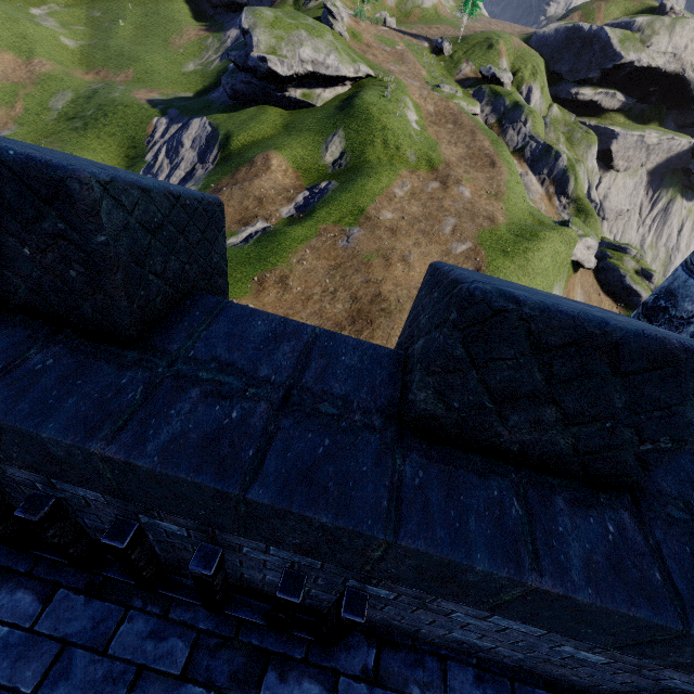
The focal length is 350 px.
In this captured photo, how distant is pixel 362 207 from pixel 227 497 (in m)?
27.5

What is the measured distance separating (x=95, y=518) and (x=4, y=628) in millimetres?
925

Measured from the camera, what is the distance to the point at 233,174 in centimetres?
3164

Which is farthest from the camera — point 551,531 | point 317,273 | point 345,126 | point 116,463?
point 345,126

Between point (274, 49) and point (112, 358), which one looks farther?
point (274, 49)

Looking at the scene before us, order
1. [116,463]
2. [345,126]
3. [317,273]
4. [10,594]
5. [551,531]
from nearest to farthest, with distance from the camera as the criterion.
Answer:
[116,463] → [551,531] → [10,594] → [317,273] → [345,126]

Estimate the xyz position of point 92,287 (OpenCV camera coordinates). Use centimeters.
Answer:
(-133, -31, 181)

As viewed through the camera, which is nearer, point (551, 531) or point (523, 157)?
point (551, 531)

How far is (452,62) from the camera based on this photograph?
49.3 metres

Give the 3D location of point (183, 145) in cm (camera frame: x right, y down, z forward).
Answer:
(-1755, -2163, 3731)

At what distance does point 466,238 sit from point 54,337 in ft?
90.2

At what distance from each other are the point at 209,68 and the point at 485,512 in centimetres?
6590

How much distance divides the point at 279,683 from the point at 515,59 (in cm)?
6932

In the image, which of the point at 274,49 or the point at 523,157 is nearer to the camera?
the point at 274,49

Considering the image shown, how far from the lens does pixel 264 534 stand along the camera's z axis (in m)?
1.85

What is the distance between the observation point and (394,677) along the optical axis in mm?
2533

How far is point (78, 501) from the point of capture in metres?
2.16

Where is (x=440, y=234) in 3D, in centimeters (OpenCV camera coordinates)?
(702, -840, 2597)

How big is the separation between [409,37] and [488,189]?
37.5 m

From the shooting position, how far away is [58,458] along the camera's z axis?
175cm

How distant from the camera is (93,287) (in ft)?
5.95

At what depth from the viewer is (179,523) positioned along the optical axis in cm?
203

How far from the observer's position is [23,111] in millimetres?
42031
